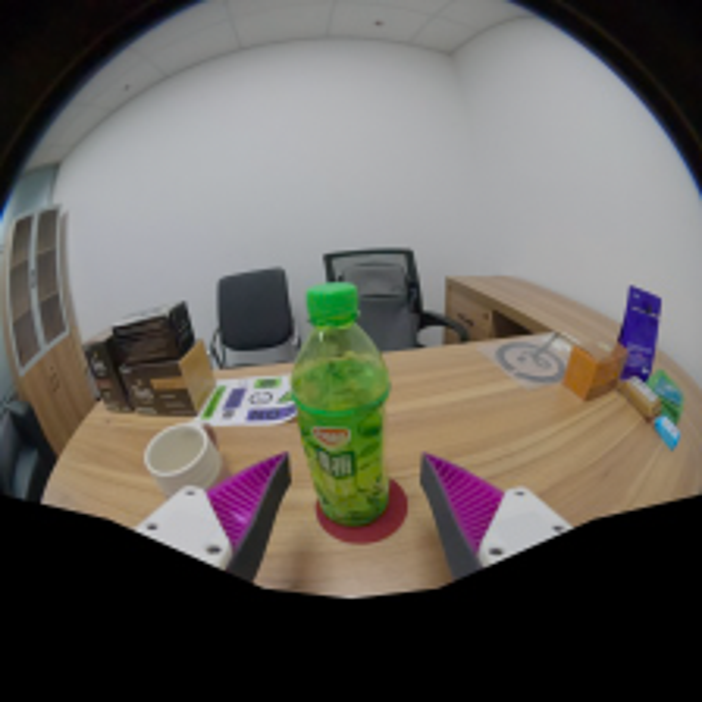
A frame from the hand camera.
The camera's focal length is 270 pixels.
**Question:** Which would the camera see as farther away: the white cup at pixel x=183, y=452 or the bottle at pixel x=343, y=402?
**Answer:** The white cup.

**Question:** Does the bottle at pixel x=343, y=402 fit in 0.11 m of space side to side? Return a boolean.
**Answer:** True

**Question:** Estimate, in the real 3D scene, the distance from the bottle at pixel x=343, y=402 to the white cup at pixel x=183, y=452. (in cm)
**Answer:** 21.4 cm.

